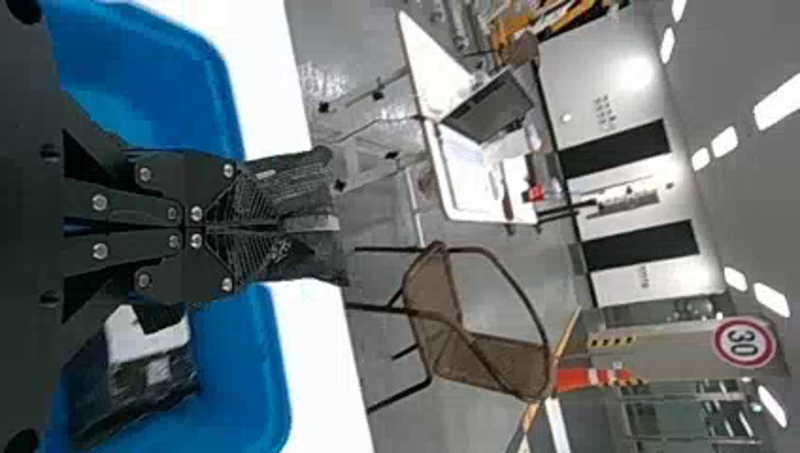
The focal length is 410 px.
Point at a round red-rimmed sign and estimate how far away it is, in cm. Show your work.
Location: (746, 344)
Edges: (745, 318), (745, 367)
Span in pixels = 367 - 318 = 49 px
Physical span ≈ 44.5 cm
Distance from the camera = focal length · physical span / span in pixels = 410 · 44.5 / 49 = 372.3 cm
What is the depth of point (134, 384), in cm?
25.2
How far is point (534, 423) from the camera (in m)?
3.460
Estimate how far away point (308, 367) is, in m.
0.439
